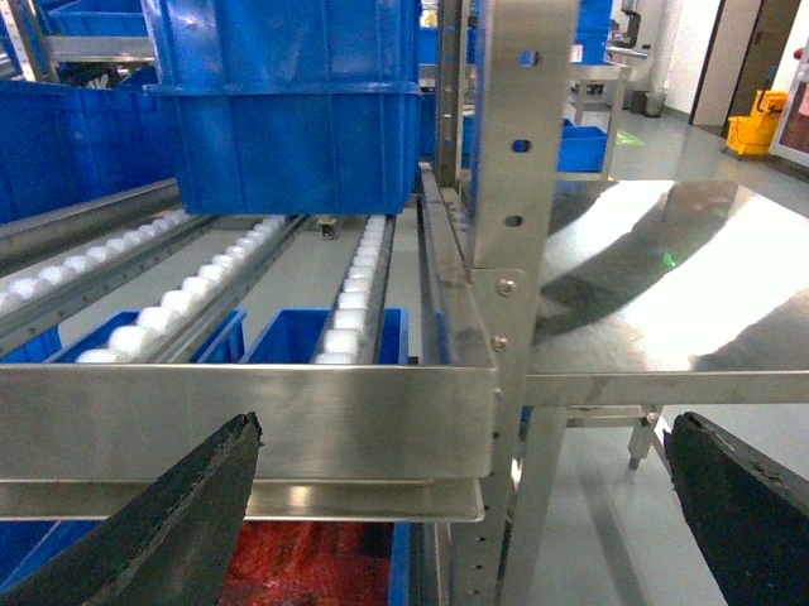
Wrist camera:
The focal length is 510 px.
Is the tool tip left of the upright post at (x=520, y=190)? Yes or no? Yes.
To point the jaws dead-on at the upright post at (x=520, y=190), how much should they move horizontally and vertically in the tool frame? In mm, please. Right 54 mm, then down 23 mm.
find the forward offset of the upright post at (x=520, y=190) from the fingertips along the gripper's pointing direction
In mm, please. About 242 mm.
